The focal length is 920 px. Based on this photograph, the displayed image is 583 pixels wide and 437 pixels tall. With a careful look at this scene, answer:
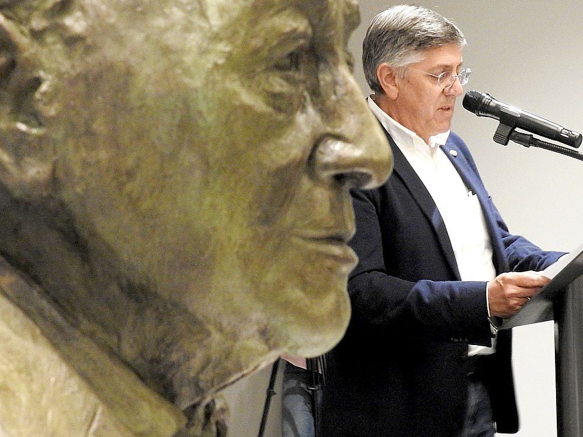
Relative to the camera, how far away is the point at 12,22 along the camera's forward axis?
2.23 feet

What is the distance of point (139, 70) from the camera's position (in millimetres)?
682

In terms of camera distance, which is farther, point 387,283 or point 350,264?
point 387,283

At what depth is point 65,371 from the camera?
0.69 m

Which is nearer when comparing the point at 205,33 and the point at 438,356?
the point at 205,33

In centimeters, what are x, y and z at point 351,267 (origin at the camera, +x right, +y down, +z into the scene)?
(5, 4, 79)

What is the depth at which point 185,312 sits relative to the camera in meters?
0.75

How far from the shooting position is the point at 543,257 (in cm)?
210

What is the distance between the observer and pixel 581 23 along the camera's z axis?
3431 mm

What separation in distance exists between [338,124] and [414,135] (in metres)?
1.37

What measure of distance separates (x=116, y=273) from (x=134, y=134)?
0.40 feet

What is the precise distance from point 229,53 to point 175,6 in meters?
0.05

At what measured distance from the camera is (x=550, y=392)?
3.51 meters

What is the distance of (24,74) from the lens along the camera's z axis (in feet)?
2.25

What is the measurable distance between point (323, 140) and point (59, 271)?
238mm

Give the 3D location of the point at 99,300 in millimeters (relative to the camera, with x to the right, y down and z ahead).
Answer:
(-157, 67, 753)

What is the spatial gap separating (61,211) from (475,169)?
67.0 inches

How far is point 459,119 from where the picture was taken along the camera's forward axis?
3569 millimetres

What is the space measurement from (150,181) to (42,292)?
0.13 metres

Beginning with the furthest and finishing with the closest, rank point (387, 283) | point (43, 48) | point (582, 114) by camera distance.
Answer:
1. point (582, 114)
2. point (387, 283)
3. point (43, 48)

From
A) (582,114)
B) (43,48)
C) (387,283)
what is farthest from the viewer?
(582,114)

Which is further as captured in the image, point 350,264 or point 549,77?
point 549,77

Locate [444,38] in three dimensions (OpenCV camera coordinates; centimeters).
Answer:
(35, -42, 213)
